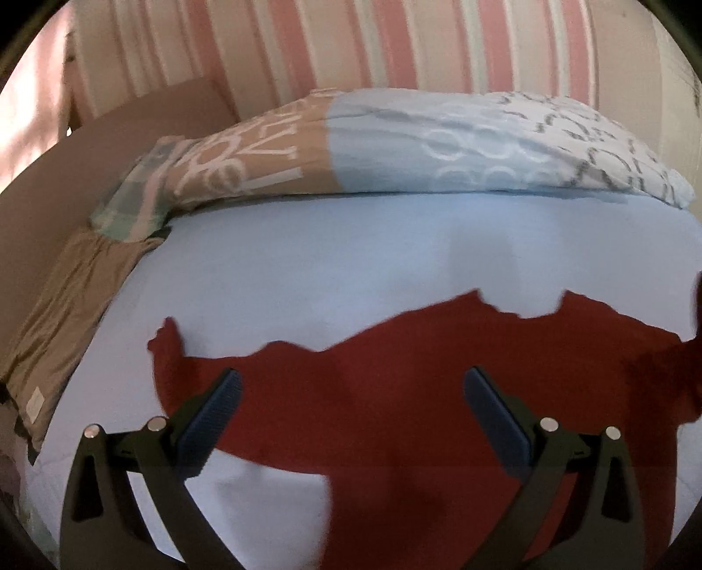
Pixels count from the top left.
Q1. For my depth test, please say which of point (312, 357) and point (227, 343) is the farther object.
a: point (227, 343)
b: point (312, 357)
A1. a

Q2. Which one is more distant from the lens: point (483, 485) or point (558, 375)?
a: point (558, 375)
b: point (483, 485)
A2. a

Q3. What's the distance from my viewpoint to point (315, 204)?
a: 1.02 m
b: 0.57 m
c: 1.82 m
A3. b

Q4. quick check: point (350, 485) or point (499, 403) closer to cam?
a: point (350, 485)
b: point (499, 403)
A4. b

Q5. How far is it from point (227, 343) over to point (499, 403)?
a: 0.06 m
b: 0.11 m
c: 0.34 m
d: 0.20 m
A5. c

